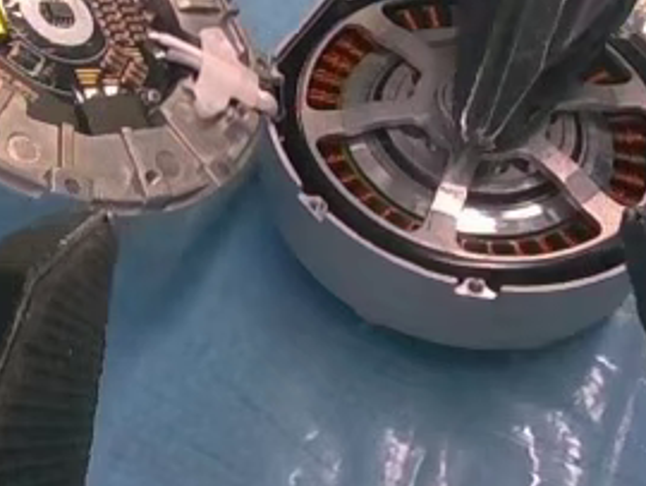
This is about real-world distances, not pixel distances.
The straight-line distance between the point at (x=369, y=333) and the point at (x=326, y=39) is 6.7 cm.
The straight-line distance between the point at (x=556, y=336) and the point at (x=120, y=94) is 9.9 cm.
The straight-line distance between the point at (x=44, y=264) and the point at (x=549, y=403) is 14.9 cm.
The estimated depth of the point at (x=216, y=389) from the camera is 20.5 cm.
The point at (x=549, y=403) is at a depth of 21.0 cm.
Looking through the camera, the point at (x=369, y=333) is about 21.6 cm away.
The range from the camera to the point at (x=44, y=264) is 8.5 cm.
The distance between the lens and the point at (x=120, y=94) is 17.4 cm.
